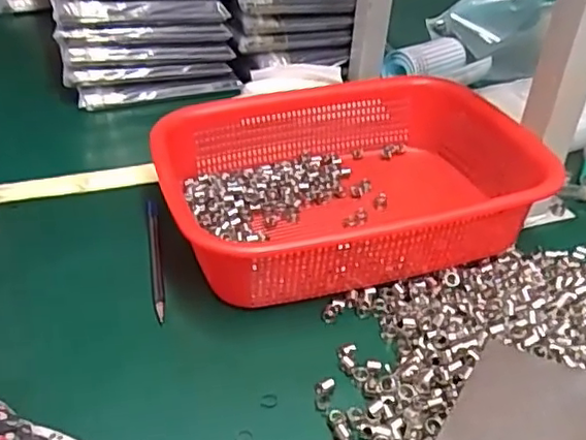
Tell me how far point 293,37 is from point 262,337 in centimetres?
44.1

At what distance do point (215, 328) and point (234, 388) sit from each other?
5.6 centimetres

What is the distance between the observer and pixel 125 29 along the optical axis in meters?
0.690

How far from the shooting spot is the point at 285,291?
446mm

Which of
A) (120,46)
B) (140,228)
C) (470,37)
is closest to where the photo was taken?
(140,228)

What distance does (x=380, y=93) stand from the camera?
1.939ft

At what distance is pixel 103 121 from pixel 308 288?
0.391 m

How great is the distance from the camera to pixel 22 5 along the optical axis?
3.356 feet

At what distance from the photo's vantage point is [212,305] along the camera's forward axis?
45.2cm

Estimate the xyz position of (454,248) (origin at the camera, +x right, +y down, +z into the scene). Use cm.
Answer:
(12.1, 2.1, 48.0)

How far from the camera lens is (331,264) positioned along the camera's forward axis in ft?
1.461

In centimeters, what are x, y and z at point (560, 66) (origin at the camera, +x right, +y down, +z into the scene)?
(19.7, -11.3, 47.8)

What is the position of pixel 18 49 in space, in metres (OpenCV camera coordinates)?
(-0.464, -0.288, 1.039)

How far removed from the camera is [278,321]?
0.442m

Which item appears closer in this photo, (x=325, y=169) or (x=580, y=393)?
(x=580, y=393)

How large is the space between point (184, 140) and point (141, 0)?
0.240m

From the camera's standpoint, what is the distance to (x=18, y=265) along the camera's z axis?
0.477 metres

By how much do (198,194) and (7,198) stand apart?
173 millimetres

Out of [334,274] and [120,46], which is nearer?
[334,274]

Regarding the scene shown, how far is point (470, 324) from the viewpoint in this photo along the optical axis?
0.412m

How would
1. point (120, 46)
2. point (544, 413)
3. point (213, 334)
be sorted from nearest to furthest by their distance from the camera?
point (544, 413)
point (213, 334)
point (120, 46)

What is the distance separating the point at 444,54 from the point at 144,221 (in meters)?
0.464

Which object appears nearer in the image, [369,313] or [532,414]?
[532,414]
